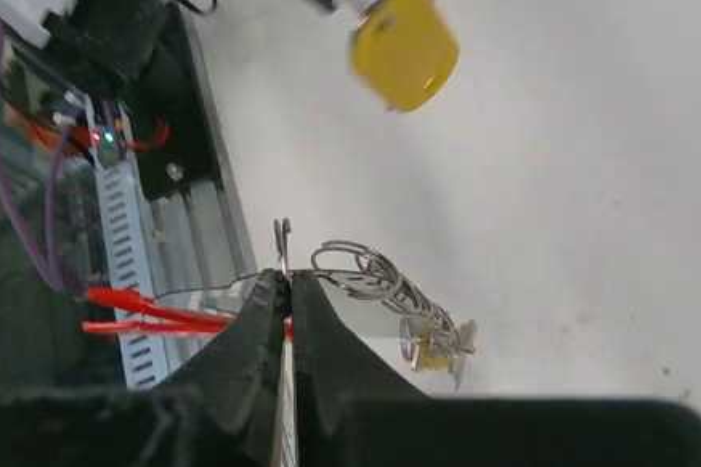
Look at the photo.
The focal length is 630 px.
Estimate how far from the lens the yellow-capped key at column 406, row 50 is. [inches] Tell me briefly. Measured from the camera, the yellow-capped key at column 406, row 50 is 5.0 inches away.
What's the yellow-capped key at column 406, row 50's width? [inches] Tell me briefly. To fit around the yellow-capped key at column 406, row 50, the fingers should spread 0.8 inches.
